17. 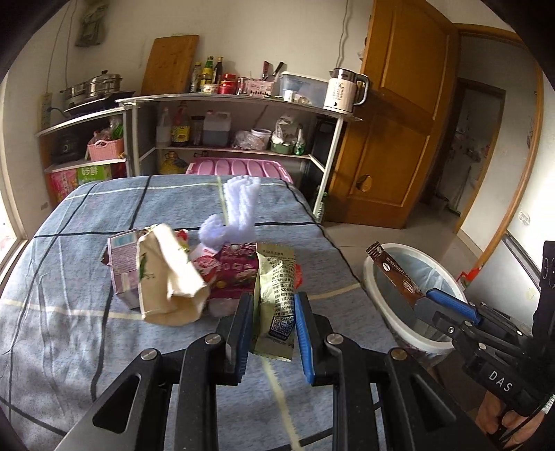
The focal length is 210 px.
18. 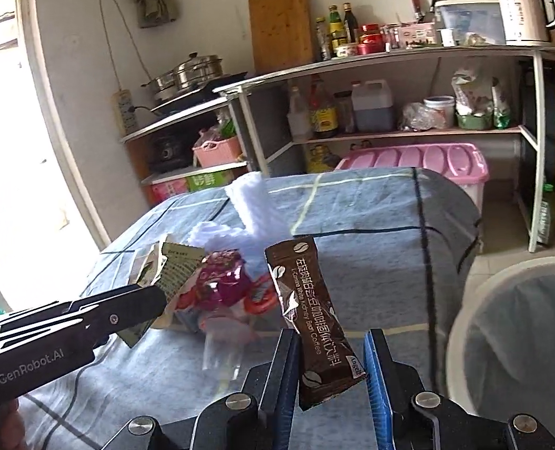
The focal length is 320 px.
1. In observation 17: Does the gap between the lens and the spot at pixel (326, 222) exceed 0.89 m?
yes
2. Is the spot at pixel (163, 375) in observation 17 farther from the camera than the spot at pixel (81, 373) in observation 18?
no
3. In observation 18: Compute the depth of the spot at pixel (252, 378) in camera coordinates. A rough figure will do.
0.09 m
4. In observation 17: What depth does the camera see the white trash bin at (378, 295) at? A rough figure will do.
0.27 m
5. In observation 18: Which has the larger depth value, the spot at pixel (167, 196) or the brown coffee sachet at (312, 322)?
the spot at pixel (167, 196)
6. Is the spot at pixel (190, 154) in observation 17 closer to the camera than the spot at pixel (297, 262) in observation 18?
no
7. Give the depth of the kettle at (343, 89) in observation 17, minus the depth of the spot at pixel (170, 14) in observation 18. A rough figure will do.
-0.71 m
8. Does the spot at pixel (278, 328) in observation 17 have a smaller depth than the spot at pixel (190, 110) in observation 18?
yes
